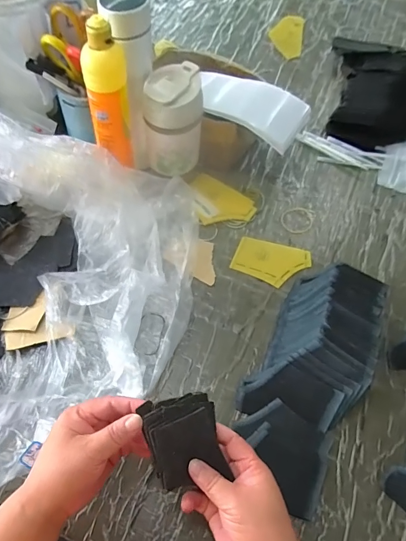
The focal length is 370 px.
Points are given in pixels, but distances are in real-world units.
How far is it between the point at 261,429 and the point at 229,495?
0.407ft

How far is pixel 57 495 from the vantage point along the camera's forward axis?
278 millimetres

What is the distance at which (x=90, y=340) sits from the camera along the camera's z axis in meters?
0.456

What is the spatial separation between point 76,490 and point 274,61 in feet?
2.749

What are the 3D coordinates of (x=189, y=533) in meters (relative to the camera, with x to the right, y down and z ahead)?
(-0.014, 0.276, 0.353)

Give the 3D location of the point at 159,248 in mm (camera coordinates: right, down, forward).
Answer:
(-59, -25, 491)

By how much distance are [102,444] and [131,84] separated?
18.30 inches

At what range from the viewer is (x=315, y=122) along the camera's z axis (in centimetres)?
74.8

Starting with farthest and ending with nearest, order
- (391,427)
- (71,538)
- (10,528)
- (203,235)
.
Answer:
(203,235), (391,427), (71,538), (10,528)

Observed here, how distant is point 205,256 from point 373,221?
261 millimetres

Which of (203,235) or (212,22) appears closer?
(203,235)

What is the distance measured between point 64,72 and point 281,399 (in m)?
0.558

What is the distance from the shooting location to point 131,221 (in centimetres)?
48.9

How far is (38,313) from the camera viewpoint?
1.531 ft

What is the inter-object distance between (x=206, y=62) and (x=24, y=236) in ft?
1.340

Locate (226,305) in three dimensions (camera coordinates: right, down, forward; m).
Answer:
(0.029, 0.052, 0.521)

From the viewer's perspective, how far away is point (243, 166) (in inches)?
26.41

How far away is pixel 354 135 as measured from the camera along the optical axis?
704 mm

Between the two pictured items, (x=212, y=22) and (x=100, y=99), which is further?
(x=212, y=22)

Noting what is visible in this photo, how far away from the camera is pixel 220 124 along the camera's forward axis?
60.5 centimetres

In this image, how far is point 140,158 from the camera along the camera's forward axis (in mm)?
621

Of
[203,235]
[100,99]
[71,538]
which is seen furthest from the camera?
[203,235]

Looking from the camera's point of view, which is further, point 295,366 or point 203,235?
point 203,235
